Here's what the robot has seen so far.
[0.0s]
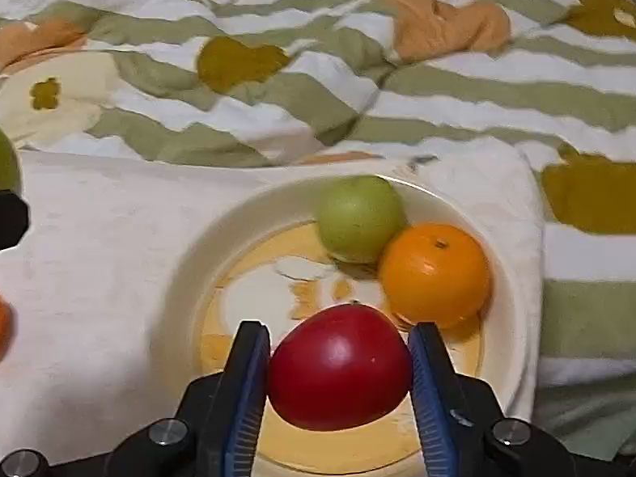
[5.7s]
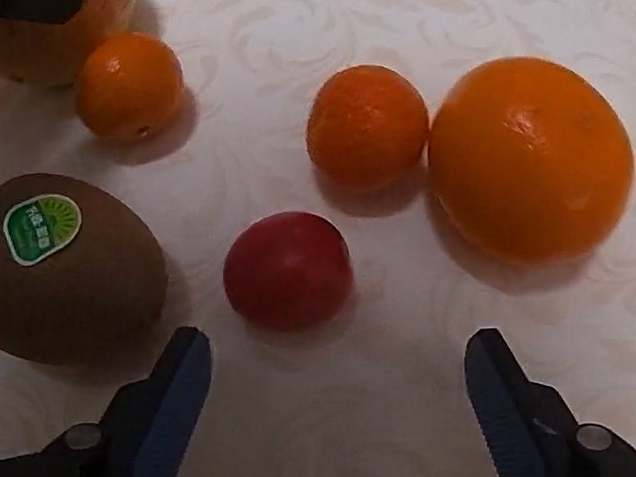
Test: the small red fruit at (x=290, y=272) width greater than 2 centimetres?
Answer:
Yes.
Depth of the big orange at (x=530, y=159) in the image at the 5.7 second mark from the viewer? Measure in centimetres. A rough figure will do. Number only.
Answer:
11
